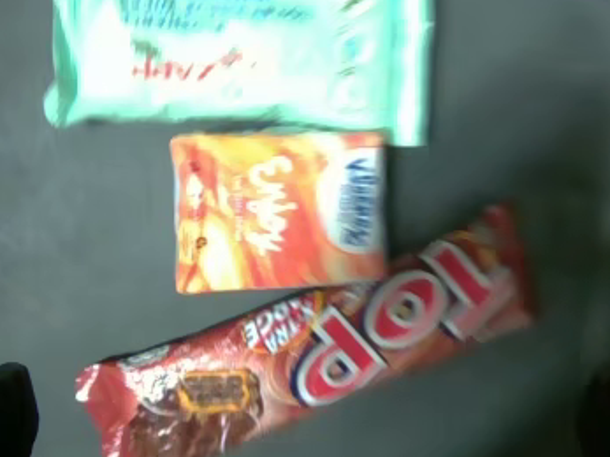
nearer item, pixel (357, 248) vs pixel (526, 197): pixel (357, 248)
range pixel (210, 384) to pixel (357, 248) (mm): 73
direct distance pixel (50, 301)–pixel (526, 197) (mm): 189
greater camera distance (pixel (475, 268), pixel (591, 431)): pixel (475, 268)
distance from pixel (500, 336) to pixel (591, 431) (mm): 148
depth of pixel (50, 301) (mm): 212
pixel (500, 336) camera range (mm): 236
